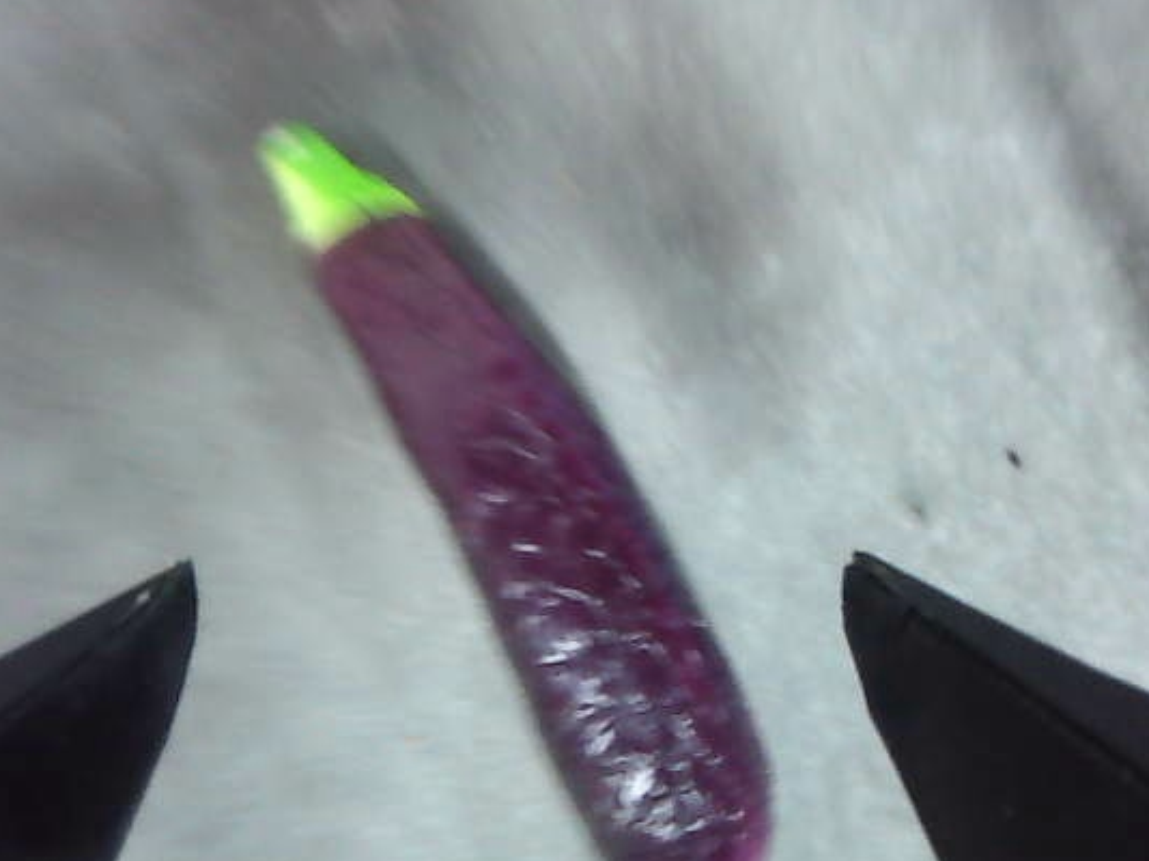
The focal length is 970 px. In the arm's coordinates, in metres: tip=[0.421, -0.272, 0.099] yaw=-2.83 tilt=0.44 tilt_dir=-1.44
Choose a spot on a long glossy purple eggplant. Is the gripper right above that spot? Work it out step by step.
Long glossy purple eggplant: pixel (616, 655)
Spot straight below the gripper: (502, 558)
Offset right in the image: about 0.021 m
Offset up in the image: about -0.017 m
Image right, in the arm's axes = (cos(yaw), sin(yaw)) = (cos(-2.83), sin(-2.83)) = (-0.952, -0.307)
Image up, in the arm's axes = (-sin(yaw), cos(yaw)) = (0.307, -0.952)
Move = offset right * image right + offset up * image up = 0.021 * (-0.952, -0.307) + (-0.017) * (0.307, -0.952) = (-0.025, 0.010) m
New position = tip + move = (0.421, -0.272) + (-0.025, 0.010) = (0.396, -0.262) m
Length of the move = sqrt((-0.025)^2 + 0.010^2) = 0.027 m
Lined up (within 0.02 m)? 0.027 >= 0.02, so no
